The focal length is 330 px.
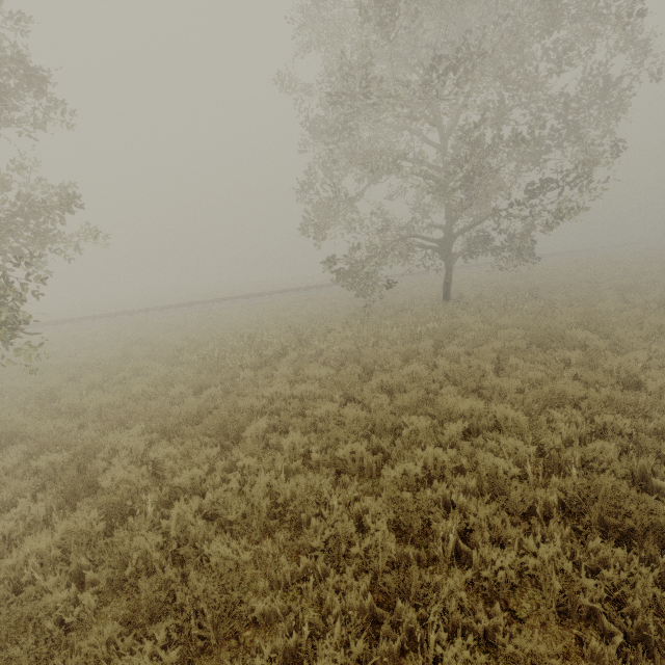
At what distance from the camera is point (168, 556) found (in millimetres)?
4164

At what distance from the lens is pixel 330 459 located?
17.7 ft

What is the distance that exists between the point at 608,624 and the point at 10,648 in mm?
5346

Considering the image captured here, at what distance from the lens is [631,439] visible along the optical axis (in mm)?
5188

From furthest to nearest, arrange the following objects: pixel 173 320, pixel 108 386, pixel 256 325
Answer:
1. pixel 173 320
2. pixel 256 325
3. pixel 108 386

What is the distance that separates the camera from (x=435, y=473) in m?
5.19

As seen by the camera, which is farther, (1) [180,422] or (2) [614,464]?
(1) [180,422]

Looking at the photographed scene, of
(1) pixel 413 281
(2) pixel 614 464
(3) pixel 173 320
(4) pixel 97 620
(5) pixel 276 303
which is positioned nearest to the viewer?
(4) pixel 97 620

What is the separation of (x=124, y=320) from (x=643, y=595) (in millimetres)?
27364

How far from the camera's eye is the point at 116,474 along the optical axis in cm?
511

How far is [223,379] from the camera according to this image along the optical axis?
1010 cm

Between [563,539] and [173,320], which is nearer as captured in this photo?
[563,539]

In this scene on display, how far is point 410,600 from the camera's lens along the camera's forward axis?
321cm

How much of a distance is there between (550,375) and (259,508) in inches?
286

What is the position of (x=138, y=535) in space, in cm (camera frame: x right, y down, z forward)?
(-245, 257, 420)

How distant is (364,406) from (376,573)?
3977mm

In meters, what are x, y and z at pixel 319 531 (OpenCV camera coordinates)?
(-0.16, 2.43, 4.07)

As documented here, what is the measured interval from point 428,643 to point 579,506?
8.32 ft

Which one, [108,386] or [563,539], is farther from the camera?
[108,386]

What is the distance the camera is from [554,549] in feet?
10.4

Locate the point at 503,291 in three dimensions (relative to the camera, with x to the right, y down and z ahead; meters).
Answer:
(10.40, -2.50, 20.23)

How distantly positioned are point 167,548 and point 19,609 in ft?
4.42
